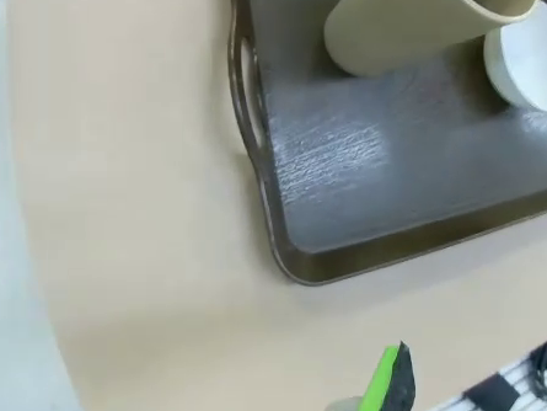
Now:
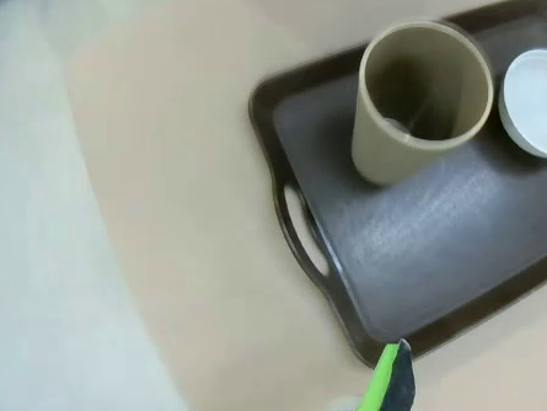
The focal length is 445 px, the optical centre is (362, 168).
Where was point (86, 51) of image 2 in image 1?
out of view
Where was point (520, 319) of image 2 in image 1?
[448, 267]
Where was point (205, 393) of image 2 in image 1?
[74, 269]
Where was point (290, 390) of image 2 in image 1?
[180, 288]
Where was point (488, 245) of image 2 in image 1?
[437, 176]
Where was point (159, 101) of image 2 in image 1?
out of view
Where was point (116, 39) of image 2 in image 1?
out of view
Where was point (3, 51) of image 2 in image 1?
out of view
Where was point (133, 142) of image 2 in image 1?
out of view
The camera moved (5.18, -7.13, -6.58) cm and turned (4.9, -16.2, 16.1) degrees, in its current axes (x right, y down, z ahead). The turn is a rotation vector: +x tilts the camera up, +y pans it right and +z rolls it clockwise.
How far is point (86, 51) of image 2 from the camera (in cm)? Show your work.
In image 1: out of view, so can't triangulate
Estimated depth ≈ 39.4 cm
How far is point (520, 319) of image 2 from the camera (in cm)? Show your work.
In image 1: (448, 267)
Lens distortion: too large to triangulate
Estimated depth ≈ 42.2 cm
